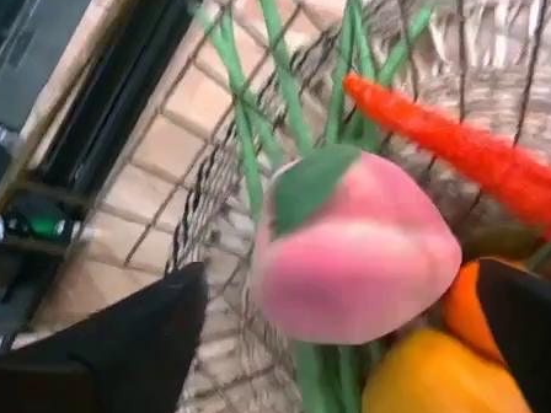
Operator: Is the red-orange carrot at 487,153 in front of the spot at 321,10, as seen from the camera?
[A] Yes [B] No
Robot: [A] Yes
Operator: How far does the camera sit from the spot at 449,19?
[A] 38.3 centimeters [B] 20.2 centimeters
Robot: [B] 20.2 centimeters
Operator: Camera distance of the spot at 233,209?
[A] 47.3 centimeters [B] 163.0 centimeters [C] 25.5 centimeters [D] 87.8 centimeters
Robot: [C] 25.5 centimeters
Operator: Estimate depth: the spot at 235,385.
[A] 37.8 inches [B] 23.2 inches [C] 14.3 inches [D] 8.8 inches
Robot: [D] 8.8 inches
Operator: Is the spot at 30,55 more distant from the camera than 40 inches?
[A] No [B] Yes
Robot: [B] Yes
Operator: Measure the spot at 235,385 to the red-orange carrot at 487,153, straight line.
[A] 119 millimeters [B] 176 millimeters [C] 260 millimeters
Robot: [B] 176 millimeters
